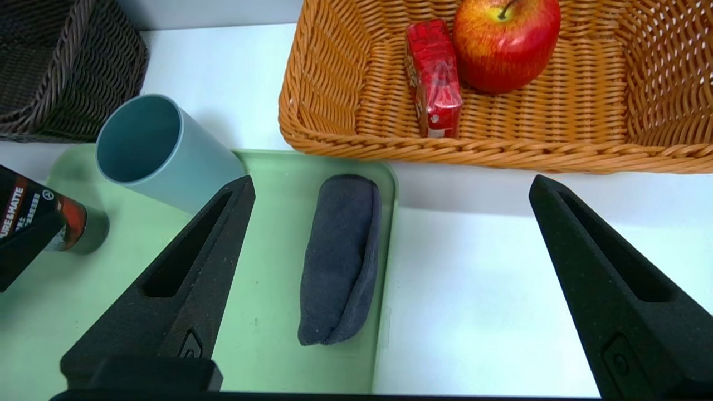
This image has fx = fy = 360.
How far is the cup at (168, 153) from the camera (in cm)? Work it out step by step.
Actual size ≈ 6.4 cm
Edge pixels: (136, 191), (196, 123)
Apparent size = sqrt((196 - 136)^2 + (191 - 123)^2) = 91 px
Depth = focal length * actual size / apparent size = 360 * 6.4 / 91 = 25.3 cm
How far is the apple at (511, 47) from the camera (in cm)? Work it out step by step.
Actual size ≈ 7.3 cm
Edge pixels: (454, 47), (555, 47)
Apparent size = 555 - 454 = 101 px
Depth = focal length * actual size / apparent size = 360 * 7.3 / 101 = 26.0 cm
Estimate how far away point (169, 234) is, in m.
0.350
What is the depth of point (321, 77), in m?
0.297
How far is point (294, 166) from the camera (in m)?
0.349
